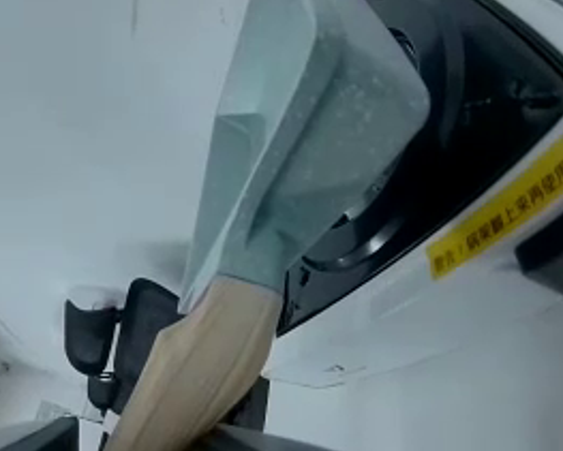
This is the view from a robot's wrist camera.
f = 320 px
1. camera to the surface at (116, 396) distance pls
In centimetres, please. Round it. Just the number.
142
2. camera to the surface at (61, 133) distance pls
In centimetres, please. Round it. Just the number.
59
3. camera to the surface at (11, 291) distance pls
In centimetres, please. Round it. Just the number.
118
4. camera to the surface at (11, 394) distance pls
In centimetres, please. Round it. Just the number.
325
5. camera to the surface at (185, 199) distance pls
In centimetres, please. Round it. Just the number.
78
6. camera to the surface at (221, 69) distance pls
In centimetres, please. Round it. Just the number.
52
